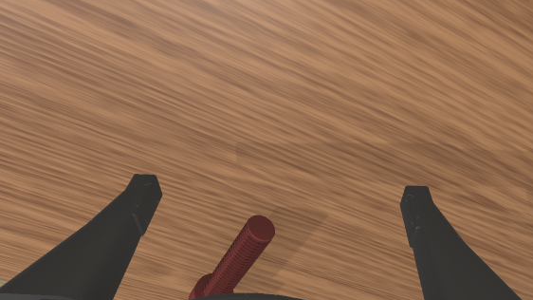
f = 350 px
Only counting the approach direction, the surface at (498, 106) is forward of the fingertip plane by 2.6 centimeters.
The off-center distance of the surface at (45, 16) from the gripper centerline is 8.6 centimeters to the left.
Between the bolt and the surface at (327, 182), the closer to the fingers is the surface at (327, 182).
